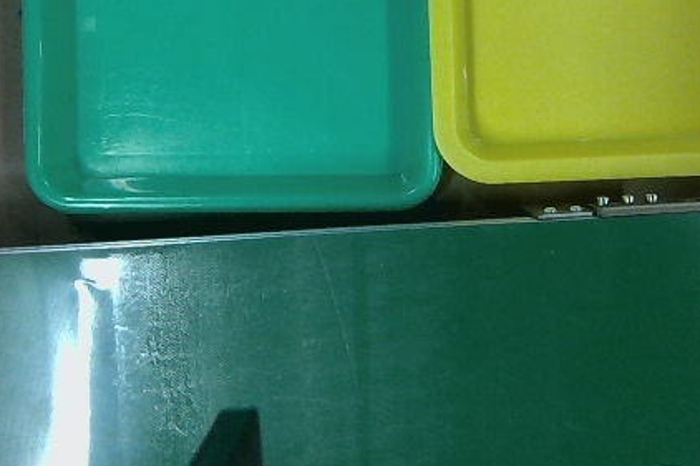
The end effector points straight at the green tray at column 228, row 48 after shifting 0.145 metres to the left and 0.088 metres up.
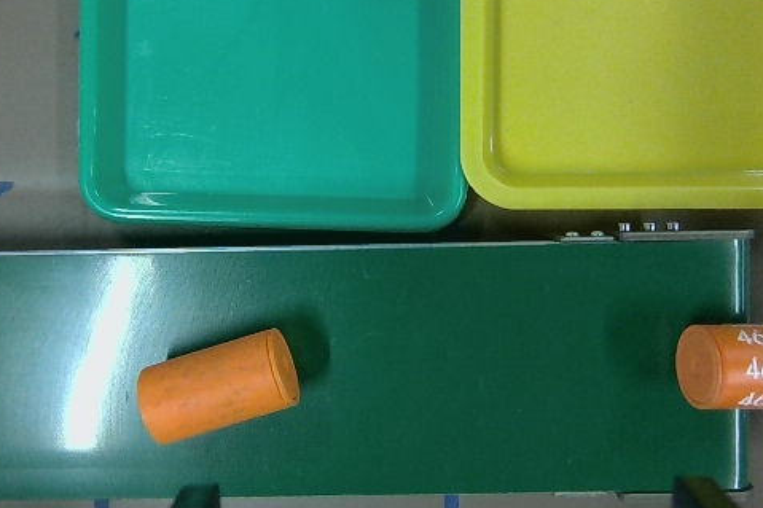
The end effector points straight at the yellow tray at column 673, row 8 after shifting 0.179 metres to the right and 0.176 metres up.
